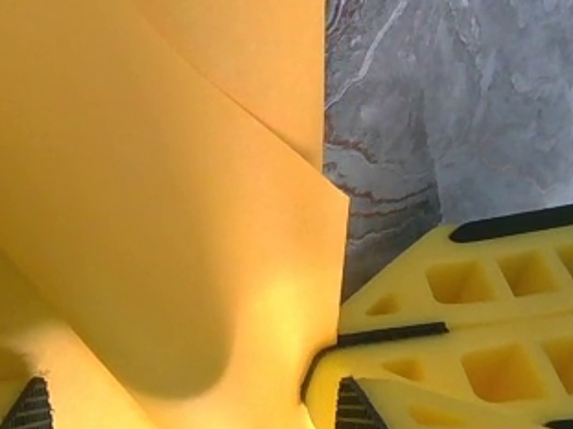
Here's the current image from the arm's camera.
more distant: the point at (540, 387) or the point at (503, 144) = the point at (503, 144)
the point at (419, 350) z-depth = 12.7 cm
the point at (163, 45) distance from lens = 7.9 cm
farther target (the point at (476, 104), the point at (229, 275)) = the point at (476, 104)
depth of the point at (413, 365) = 12.5 cm
